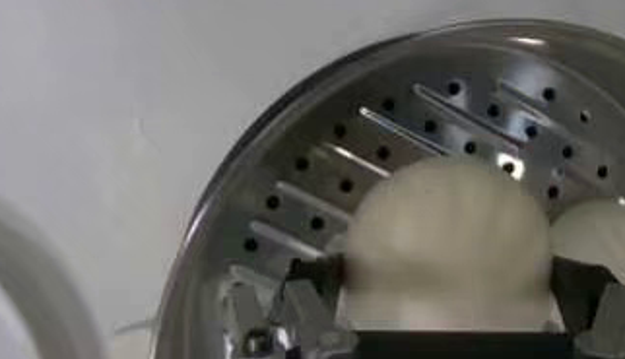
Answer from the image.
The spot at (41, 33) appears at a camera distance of 44.0 centimeters.
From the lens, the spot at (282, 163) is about 31.5 centimeters away.
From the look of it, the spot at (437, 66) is 31.5 centimeters from the camera.
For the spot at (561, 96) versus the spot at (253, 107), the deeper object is the spot at (253, 107).
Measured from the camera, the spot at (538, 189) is 33.4 centimeters away.
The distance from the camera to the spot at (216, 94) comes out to 45.6 centimeters.
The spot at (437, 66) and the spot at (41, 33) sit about 26.9 centimeters from each other.
